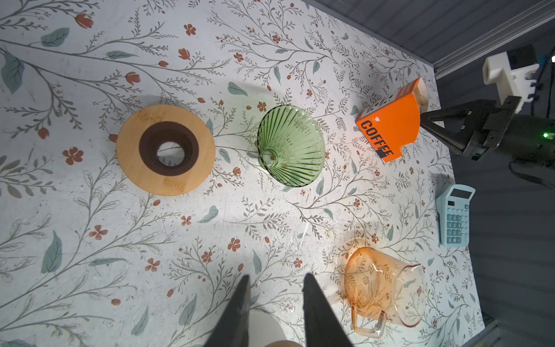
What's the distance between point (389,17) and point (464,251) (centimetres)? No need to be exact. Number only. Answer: 61
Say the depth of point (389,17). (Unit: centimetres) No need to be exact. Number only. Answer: 51
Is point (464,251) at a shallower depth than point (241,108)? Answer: nope
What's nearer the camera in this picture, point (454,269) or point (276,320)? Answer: point (276,320)
